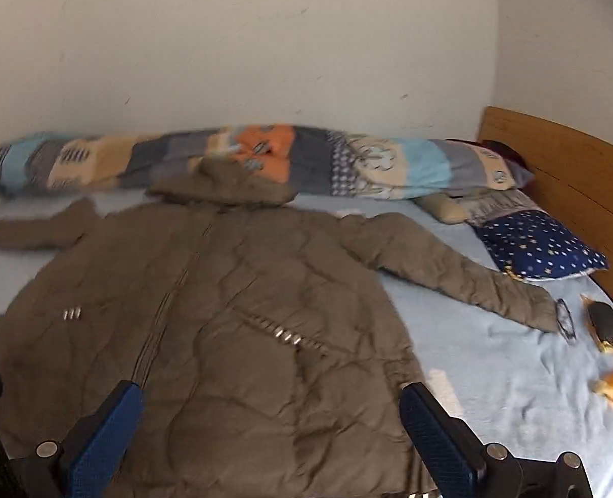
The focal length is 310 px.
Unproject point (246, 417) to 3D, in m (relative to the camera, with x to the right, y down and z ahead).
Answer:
(-0.045, 0.133, 0.217)

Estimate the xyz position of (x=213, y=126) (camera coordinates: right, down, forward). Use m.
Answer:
(-0.353, -0.501, 1.141)

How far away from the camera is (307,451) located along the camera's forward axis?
20.0cm

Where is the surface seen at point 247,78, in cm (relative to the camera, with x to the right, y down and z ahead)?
(-20.5, -67.0, 106.4)

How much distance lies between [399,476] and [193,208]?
0.57 metres

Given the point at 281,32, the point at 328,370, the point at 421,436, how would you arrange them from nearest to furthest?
the point at 421,436, the point at 328,370, the point at 281,32

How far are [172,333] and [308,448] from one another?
0.584 feet

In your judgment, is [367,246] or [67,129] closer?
[367,246]

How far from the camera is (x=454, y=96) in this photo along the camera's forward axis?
104.4cm

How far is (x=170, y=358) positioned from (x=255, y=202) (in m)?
0.41

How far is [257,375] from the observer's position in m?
0.26

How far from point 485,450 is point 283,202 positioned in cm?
60.7

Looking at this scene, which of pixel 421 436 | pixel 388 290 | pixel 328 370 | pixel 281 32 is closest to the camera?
pixel 421 436

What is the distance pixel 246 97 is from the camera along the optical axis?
1097 millimetres

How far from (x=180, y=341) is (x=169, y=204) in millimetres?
424

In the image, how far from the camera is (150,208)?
1.869 feet

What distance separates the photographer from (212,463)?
176 mm

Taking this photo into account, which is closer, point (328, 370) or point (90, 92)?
point (328, 370)

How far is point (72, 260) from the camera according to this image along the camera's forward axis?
0.37m

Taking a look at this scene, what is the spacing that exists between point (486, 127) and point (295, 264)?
1126mm

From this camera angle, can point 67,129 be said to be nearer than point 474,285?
No

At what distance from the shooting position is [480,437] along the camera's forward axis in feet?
0.82

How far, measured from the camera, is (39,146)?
2.324ft
